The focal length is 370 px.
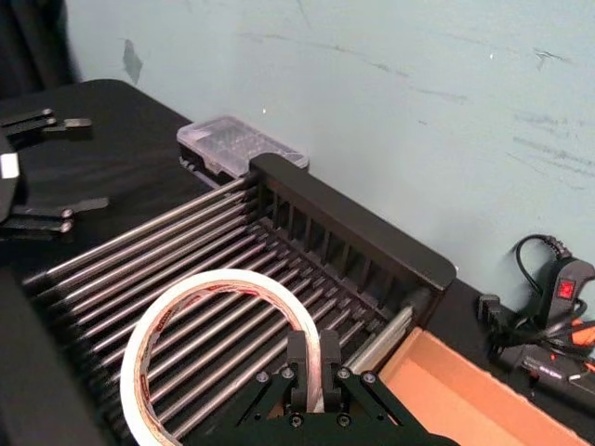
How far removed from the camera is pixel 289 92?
0.43 metres

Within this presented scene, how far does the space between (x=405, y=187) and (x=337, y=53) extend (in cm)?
15.0

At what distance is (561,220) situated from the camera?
0.28 meters

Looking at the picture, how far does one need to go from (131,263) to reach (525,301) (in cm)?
35.6

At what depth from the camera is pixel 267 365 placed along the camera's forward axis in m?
0.29

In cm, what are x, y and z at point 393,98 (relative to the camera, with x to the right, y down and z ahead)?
(8.7, -12.1, 33.8)

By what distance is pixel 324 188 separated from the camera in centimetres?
33.4

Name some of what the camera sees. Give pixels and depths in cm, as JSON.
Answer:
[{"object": "slatted floor", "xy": [138, 245], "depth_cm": 30.3}]

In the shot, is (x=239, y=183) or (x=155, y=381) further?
(x=239, y=183)

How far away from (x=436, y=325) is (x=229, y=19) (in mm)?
421

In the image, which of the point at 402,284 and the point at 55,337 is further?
the point at 402,284

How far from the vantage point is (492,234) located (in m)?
0.33

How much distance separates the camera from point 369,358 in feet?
0.73

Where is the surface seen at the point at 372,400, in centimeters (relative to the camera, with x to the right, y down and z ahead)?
(2.8, 6.7, 14.1)

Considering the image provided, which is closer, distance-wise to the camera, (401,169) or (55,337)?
(55,337)

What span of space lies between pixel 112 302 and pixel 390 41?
1.084ft

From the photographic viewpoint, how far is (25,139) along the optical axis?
281 millimetres

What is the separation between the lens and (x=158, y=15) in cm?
54.8
